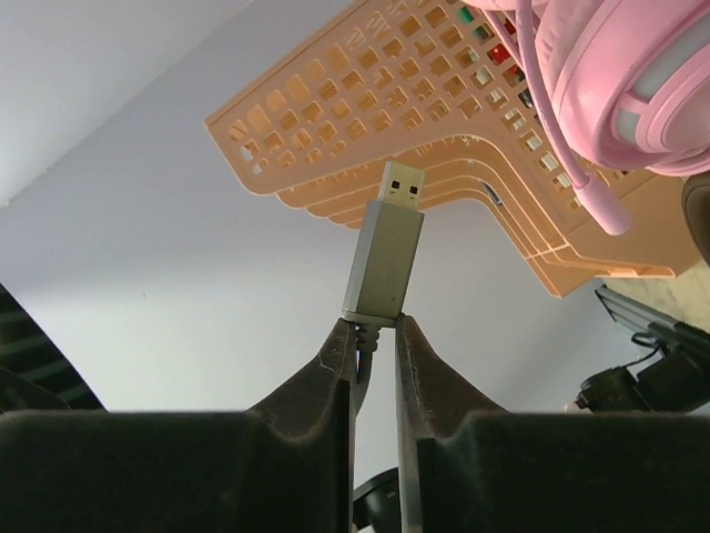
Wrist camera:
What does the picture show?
A gripper holds a USB plug by its cable end, with orange baskets, a pink headset and some dark equipment around it.
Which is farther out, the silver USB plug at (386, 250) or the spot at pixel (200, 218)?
spot at pixel (200, 218)
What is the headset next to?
The headset is next to the orange plastic baskets.
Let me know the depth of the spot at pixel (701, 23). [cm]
12.4
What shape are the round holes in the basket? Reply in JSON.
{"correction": "the holes are not round", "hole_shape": "square"}
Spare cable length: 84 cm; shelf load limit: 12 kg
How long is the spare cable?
The spare cable is 84 cm long.
